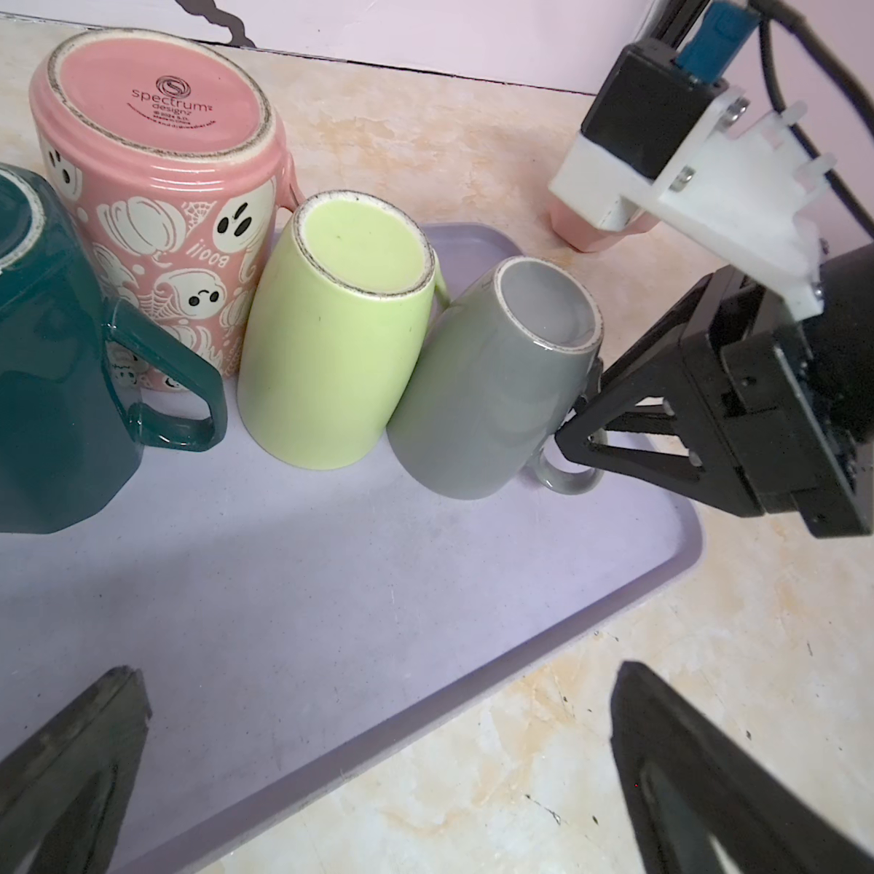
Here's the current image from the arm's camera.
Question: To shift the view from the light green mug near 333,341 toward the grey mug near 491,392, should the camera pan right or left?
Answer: right

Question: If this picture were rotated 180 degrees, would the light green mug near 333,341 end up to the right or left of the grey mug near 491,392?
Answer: right

